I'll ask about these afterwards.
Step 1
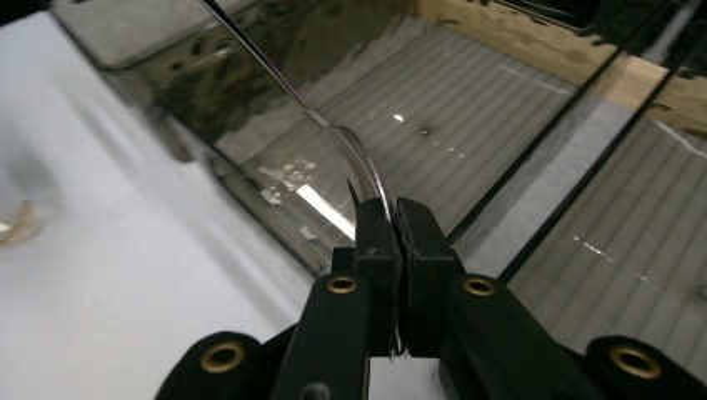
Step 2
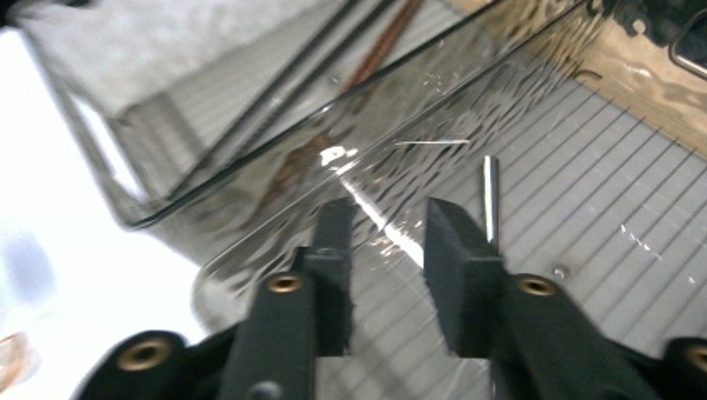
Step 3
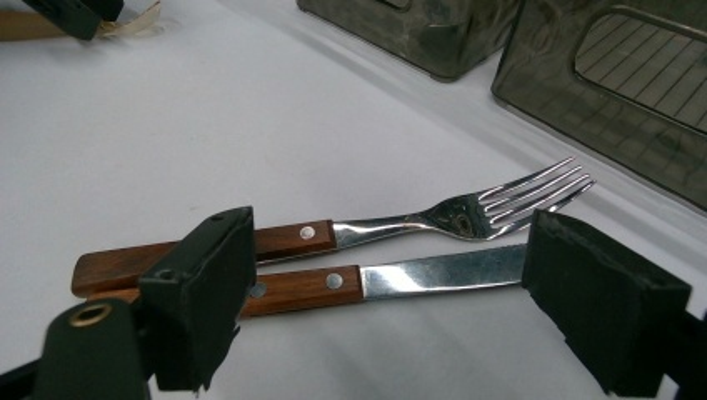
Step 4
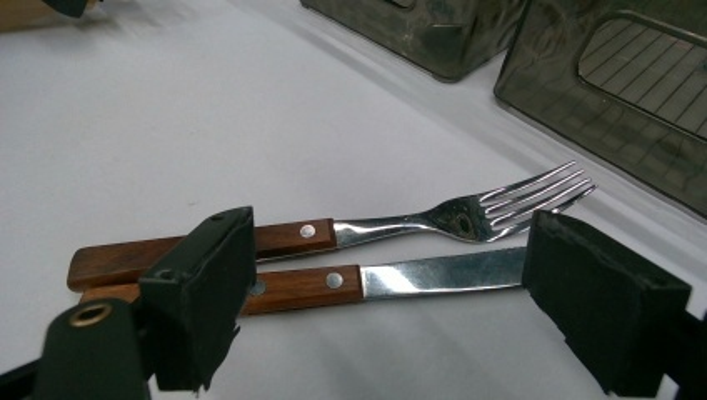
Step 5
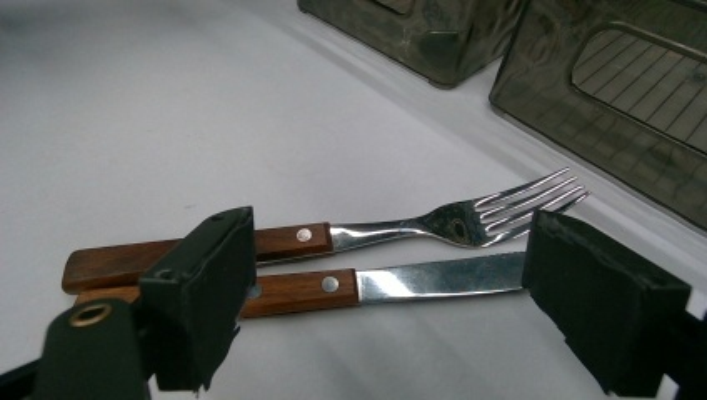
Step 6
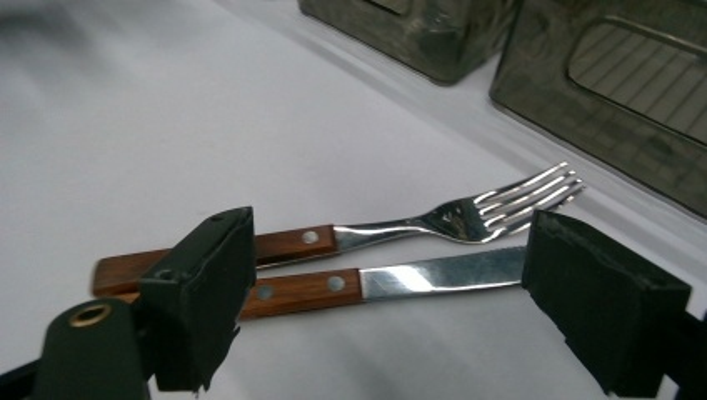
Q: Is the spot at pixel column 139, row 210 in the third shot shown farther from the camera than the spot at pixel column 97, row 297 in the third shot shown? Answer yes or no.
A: yes
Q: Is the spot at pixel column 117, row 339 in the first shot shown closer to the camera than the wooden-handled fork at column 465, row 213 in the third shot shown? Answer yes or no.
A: no
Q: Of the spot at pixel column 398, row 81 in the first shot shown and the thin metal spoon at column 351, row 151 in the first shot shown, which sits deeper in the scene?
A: the spot at pixel column 398, row 81 in the first shot shown
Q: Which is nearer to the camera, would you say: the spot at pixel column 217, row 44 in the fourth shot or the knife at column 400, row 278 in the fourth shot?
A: the knife at column 400, row 278 in the fourth shot
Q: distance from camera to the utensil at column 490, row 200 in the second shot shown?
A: about 19.7 centimetres
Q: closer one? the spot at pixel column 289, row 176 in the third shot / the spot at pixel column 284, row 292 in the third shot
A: the spot at pixel column 284, row 292 in the third shot
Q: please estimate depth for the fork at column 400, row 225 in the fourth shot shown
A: about 15.0 centimetres
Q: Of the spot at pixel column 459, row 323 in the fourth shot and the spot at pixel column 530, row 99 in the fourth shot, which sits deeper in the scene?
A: the spot at pixel column 530, row 99 in the fourth shot
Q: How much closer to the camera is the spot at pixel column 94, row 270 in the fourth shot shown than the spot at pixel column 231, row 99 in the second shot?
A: 11.4 centimetres
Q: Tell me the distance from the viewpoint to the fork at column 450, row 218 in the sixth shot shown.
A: about 16.0 centimetres
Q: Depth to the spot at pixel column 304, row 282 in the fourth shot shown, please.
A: about 12.8 centimetres
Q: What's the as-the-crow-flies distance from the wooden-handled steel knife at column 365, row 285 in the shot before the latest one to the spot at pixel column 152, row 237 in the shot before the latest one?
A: about 9.2 centimetres
